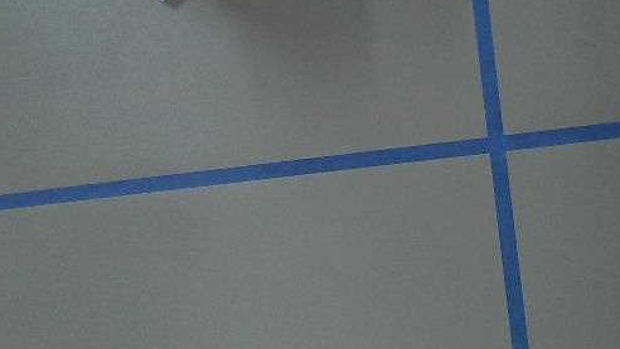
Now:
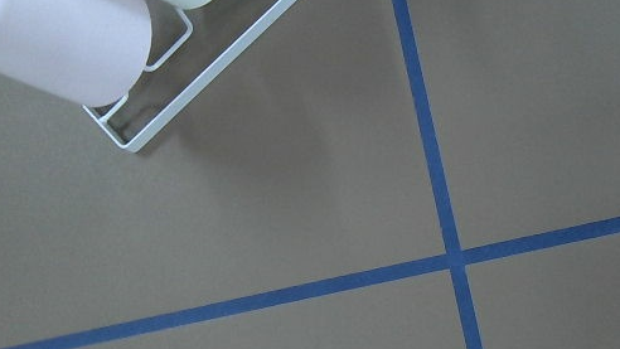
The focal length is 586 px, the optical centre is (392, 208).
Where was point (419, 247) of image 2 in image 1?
[459, 128]
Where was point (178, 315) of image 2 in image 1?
[200, 177]
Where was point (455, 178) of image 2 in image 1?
[505, 58]
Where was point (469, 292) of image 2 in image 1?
[507, 180]
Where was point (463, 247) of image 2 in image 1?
[506, 132]
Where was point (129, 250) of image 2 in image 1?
[152, 105]
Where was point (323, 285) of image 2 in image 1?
[355, 159]
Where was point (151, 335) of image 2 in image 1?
[172, 196]
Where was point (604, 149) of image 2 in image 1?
out of view
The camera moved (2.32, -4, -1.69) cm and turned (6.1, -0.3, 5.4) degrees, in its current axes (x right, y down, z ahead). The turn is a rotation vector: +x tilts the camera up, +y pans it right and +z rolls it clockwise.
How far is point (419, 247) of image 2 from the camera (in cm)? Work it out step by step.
In image 1: (459, 128)
Lens distortion: small
Corrected for the turn = (459, 128) rotated by (-6.1, 0.3, -5.4) degrees = (457, 185)
Parallax in y = 185 - 247 = -62 px
Pixels from centre = 185 - 208 = -23 px
Depth = (focal length * move down - pixels from centre * move ahead) / parallax = (586 * (-4) - (-23) * (-1.69)) / (-62) = (-2344 - 38.87) / (-62) = -2382.87 / (-62) = 38.4 cm
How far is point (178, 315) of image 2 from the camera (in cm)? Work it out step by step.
In image 1: (200, 177)
Lens distortion: small
Corrected for the turn = (200, 177) rotated by (-6.1, 0.3, -5.4) degrees = (204, 257)
Parallax in y = 257 - 315 = -58 px
Pixels from centre = 257 - 208 = 49 px
Depth = (focal length * move down - pixels from centre * move ahead) / parallax = (586 * (-4) - 49 * (-1.69)) / (-58) = (-2344 - (-82.81)) / (-58) = -2261.19 / (-58) = 39.0 cm
